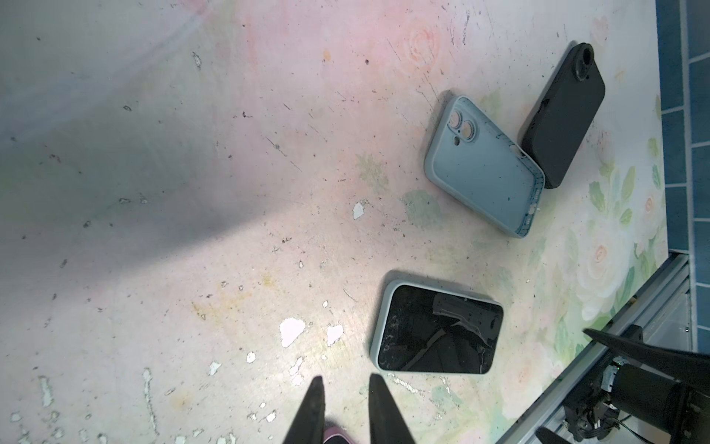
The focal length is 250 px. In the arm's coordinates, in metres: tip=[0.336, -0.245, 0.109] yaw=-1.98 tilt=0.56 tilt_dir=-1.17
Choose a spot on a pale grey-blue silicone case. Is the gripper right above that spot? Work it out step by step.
Pale grey-blue silicone case: at (482, 170)
Going straight down, the gripper lands at: (289, 307)
Offset right in the picture ≈ 0.191 m
Offset up in the picture ≈ 0.106 m
Picture right, in the arm's axes = (cos(yaw), sin(yaw)) = (cos(-1.98), sin(-1.98)) = (-0.398, -0.917)
Picture up, in the arm's axes = (-sin(yaw), cos(yaw)) = (0.917, -0.398)
Move = offset right · picture right + offset up · picture up = 0.191 · (-0.398, -0.917) + 0.106 · (0.917, -0.398) = (0.021, -0.217) m
New position = tip + move = (0.336, -0.245) + (0.021, -0.217) = (0.357, -0.462) m
Distance to move = √(0.021² + (-0.217)²) = 0.218 m
Lined up (within 0.02 m)? 0.218 ≥ 0.02, so no
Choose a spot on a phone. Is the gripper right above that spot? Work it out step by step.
Phone: at (560, 122)
Going straight down, the gripper lands at: (289, 307)
Offset right in the picture ≈ 0.297 m
Offset up in the picture ≈ 0.160 m
Picture right, in the arm's axes = (cos(yaw), sin(yaw)) = (cos(-1.98), sin(-1.98)) = (-0.398, -0.917)
Picture up, in the arm's axes = (-sin(yaw), cos(yaw)) = (0.917, -0.398)
Move = offset right · picture right + offset up · picture up = 0.297 · (-0.398, -0.917) + 0.160 · (0.917, -0.398) = (0.029, -0.336) m
New position = tip + move = (0.336, -0.245) + (0.029, -0.336) = (0.365, -0.581) m
Distance to move = √(0.029² + (-0.336)²) = 0.337 m
Lined up (within 0.02 m)? 0.337 ≥ 0.02, so no
